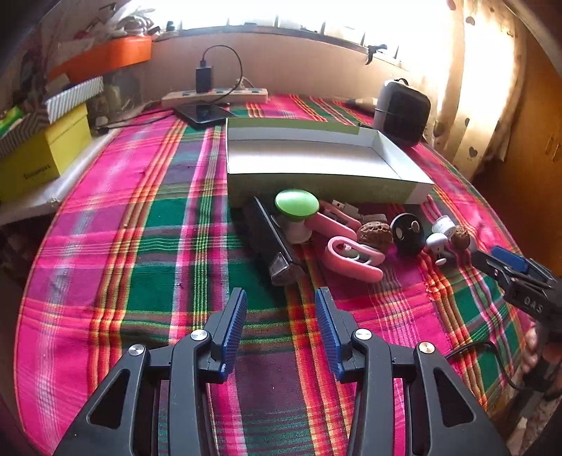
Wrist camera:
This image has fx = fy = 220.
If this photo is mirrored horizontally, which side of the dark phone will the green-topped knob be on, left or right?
Left.
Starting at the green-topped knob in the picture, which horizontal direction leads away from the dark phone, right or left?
Right.
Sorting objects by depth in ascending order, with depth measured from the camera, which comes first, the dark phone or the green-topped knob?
The green-topped knob.
